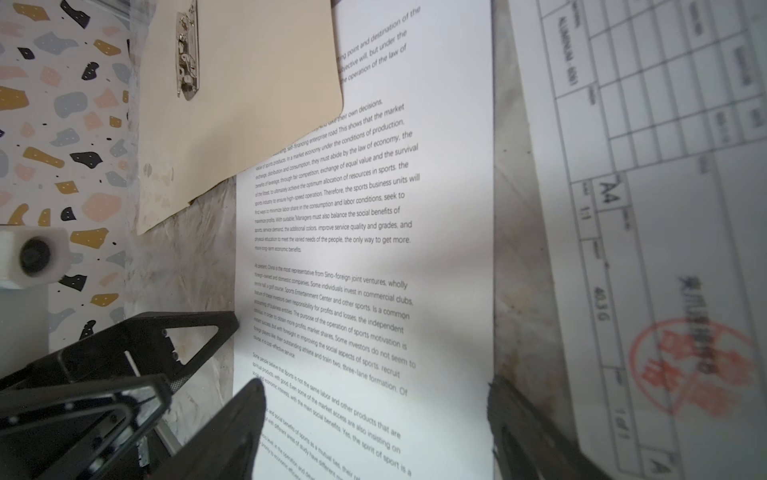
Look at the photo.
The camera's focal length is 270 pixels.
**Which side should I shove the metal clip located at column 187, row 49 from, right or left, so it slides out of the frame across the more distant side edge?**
left

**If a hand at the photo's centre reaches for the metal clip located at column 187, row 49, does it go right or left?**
left

